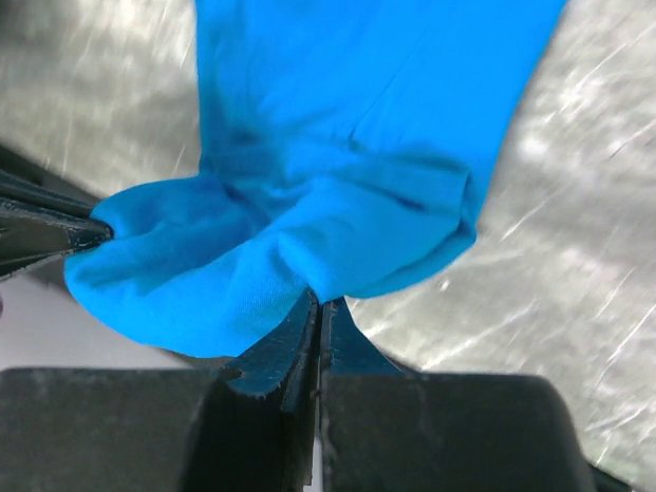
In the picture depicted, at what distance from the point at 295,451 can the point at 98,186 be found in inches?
13.77

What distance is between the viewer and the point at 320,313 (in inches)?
4.61

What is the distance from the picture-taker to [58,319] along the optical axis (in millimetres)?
436

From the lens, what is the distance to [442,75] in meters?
0.224

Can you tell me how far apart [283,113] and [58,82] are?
0.639ft

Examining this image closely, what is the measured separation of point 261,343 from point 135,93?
0.278m

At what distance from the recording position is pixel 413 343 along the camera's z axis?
304 mm

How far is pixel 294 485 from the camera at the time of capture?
75 mm

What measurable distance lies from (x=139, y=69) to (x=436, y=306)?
268 mm

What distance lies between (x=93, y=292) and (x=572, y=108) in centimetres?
25.3

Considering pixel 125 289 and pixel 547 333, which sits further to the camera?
pixel 547 333

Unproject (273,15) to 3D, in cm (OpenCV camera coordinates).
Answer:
(-3.3, -13.7, 24.6)

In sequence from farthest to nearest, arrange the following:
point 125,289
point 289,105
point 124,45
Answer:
point 124,45 > point 289,105 > point 125,289

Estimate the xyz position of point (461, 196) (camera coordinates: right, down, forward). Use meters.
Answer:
(0.075, -0.028, 0.232)

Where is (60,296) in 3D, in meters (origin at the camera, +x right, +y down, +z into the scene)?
(-0.268, 0.050, 0.419)

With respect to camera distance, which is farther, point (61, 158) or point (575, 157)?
point (61, 158)

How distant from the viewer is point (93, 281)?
0.603ft

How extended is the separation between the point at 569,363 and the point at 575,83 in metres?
0.176

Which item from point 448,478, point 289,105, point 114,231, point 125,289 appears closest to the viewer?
point 448,478

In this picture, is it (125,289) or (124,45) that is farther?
(124,45)

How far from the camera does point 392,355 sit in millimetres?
314

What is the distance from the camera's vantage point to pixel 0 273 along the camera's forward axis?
192 mm

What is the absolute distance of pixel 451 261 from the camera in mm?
249
